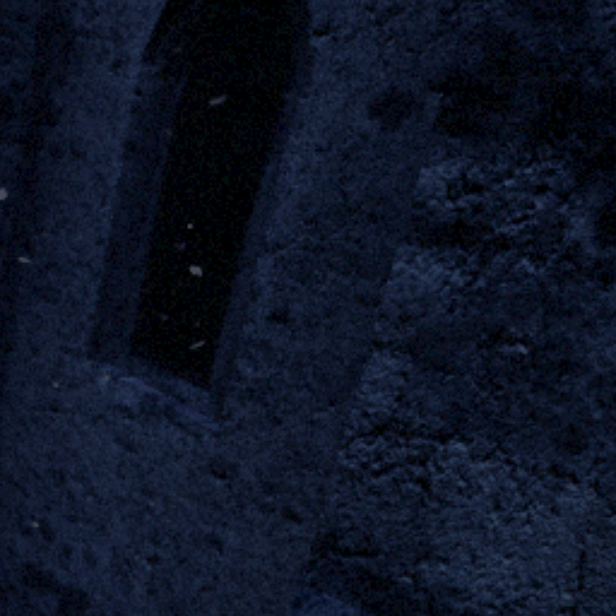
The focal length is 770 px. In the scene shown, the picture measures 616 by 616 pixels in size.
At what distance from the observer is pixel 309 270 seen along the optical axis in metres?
2.95

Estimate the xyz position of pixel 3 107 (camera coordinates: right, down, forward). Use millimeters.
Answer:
(-1634, -1064, 3940)

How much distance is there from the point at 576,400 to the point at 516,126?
0.52 m

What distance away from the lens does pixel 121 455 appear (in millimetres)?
3581

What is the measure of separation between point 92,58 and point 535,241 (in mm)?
2986

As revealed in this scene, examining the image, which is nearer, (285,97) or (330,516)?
(330,516)

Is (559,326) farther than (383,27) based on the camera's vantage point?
No

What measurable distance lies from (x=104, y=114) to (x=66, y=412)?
154 cm

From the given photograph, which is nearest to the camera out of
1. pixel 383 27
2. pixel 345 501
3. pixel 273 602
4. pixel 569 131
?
pixel 569 131

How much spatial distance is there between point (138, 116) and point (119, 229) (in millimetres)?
551

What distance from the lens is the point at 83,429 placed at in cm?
378

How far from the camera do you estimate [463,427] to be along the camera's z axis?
5.14 ft

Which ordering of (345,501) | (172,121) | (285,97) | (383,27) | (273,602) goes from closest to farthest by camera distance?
(345,501) < (383,27) < (273,602) < (285,97) < (172,121)

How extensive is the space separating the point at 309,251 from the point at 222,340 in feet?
2.12

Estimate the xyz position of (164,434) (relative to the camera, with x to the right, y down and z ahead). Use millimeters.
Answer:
(-665, 577, 3400)

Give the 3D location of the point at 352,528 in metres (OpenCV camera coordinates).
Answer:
(0.08, 0.46, 1.62)

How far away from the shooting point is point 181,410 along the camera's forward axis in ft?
11.1

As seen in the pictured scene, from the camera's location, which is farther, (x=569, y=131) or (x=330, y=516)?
(x=330, y=516)

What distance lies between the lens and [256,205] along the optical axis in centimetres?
331

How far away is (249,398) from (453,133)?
177cm

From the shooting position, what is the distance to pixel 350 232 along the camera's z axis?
285 cm

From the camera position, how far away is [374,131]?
9.21 ft

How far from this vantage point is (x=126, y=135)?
144 inches
